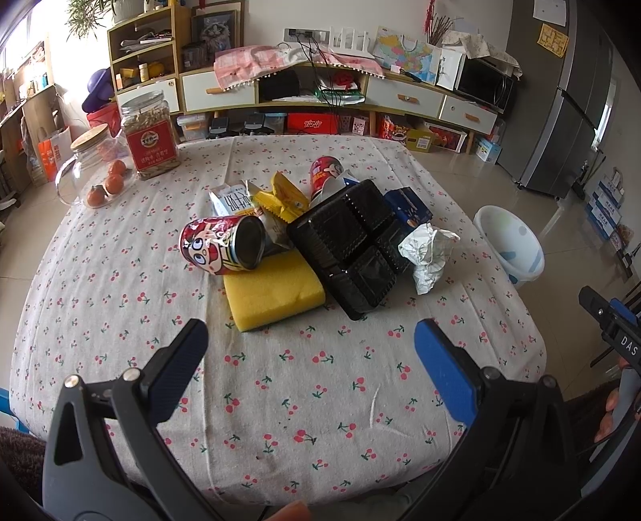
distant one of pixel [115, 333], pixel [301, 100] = pixel [301, 100]
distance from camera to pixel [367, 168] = 427 mm
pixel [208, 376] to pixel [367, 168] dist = 408 mm
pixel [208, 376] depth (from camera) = 183 mm
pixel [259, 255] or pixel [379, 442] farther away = pixel [259, 255]
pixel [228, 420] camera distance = 160 mm
